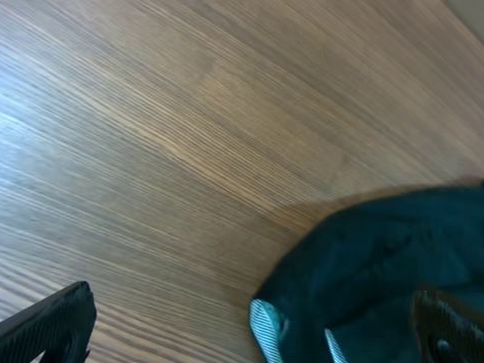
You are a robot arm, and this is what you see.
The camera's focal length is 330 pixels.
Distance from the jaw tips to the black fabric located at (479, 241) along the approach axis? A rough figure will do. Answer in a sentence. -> The axial distance from the jaws to the black fabric is 23 cm.
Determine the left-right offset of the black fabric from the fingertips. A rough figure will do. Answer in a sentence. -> The left-right offset of the black fabric with respect to the end effector is 26 cm to the right.
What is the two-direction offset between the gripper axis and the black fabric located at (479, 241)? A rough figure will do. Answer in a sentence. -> Aligning the claw with the black fabric located at (479, 241) in the gripper frame takes 26 cm to the right and 15 cm down.
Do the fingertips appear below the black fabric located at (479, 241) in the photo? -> Yes.
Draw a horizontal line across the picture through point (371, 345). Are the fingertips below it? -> No.
